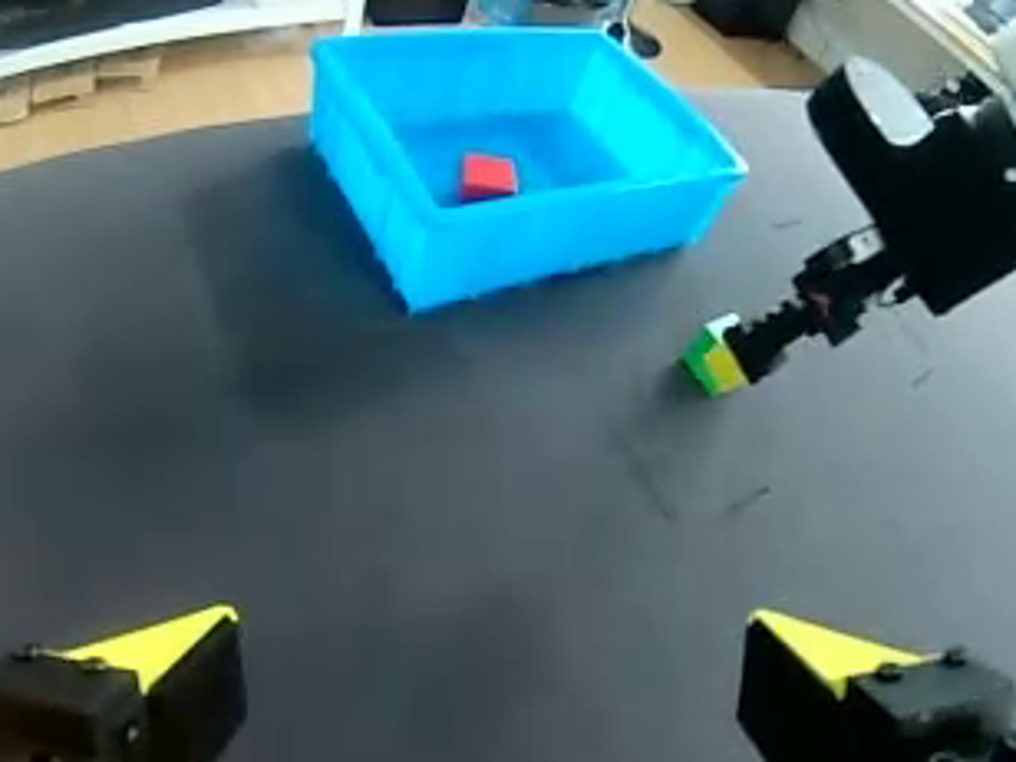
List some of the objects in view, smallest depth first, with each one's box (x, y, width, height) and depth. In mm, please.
- red block: [462, 152, 56, 49], 382 mm
- blue plastic bin: [310, 30, 436, 283], 483 mm

